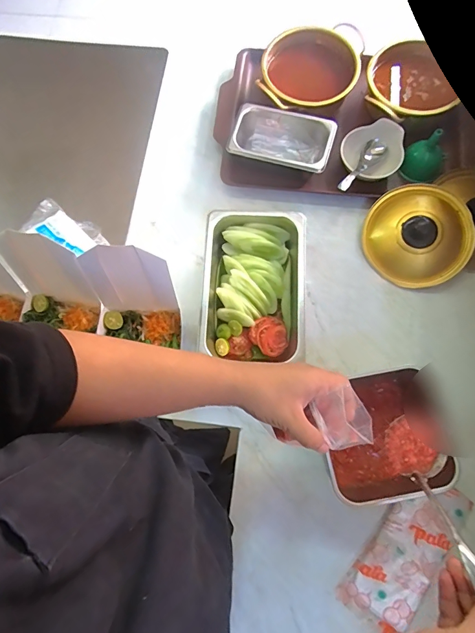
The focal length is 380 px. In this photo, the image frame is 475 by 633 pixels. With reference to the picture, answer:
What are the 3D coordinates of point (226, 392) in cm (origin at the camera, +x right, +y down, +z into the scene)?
(-1.1, 7.5, 37.7)

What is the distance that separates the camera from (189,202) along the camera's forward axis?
2.287 feet

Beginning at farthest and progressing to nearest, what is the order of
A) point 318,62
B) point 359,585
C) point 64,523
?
point 318,62 > point 359,585 > point 64,523

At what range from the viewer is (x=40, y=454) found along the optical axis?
0.939ft

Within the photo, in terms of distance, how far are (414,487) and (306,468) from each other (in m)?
0.16

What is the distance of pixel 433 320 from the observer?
0.62 metres

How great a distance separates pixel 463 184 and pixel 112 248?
1.909 feet

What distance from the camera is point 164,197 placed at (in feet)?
2.44

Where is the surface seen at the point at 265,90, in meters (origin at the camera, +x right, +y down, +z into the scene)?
(0.050, -0.401, 0.675)

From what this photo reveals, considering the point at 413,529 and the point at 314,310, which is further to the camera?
the point at 314,310

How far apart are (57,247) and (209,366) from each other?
28.4 cm

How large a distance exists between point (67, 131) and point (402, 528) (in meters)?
0.91

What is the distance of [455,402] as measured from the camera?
0.60m

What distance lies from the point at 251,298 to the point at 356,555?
1.317 ft

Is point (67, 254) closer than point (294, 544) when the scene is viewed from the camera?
Yes

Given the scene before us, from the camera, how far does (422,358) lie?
0.62m

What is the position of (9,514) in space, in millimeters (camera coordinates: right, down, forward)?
(-117, 102, 196)

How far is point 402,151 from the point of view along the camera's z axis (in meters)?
0.66

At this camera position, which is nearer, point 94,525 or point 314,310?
point 94,525

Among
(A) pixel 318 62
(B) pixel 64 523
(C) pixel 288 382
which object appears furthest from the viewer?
(A) pixel 318 62

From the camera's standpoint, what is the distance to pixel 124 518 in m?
0.26

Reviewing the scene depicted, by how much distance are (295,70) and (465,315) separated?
549 mm

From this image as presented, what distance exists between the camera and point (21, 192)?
2.452 feet
